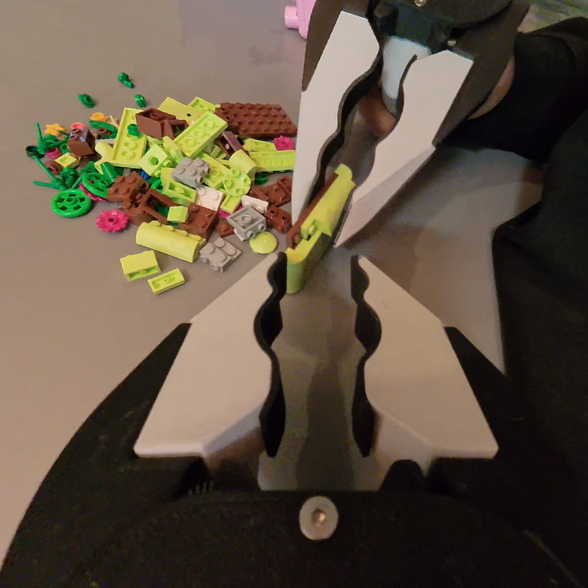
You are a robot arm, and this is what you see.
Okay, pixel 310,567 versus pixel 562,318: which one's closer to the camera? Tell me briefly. Out of pixel 310,567 and pixel 562,318, closest to the camera is pixel 310,567.
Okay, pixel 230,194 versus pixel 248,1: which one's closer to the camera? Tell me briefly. Out of pixel 230,194 and pixel 248,1, closest to the camera is pixel 230,194.
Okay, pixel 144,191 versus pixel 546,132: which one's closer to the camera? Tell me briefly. Out of pixel 144,191 and pixel 546,132, closest to the camera is pixel 144,191.
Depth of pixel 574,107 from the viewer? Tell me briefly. Pixel 574,107 appears at a camera distance of 8.4 in.
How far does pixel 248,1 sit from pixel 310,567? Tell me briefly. Measured point to point, pixel 310,567 and pixel 248,1 are 16.7 in apart.
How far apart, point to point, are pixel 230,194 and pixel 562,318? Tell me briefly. In the real scene, pixel 230,194 and pixel 562,318 are separated by 7.8 in, point to point.
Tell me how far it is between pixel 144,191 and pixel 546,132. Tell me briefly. The distance from pixel 144,191 to pixel 546,132 is 11.1 in.
